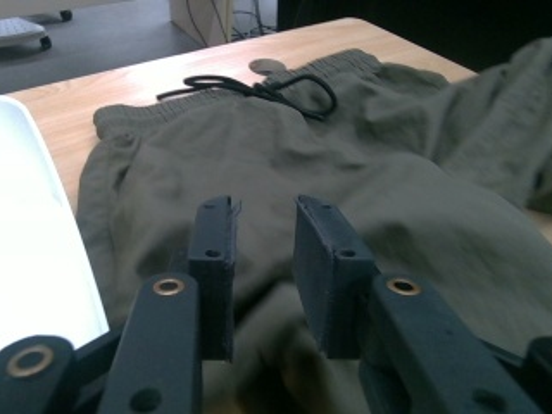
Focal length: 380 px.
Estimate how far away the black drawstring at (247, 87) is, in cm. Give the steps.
Real size ≈ 16.1 cm
Endpoints: (185, 80), (334, 99)
Size in the image = √((334 - 185)² + (99 - 80)²) = 150 px
Distance from the camera = focal length · real size / size in the image = 380 · 16.1 / 150 = 40.8 cm
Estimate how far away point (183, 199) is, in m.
0.276
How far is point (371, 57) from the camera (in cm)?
46.0
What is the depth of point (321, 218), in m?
0.093
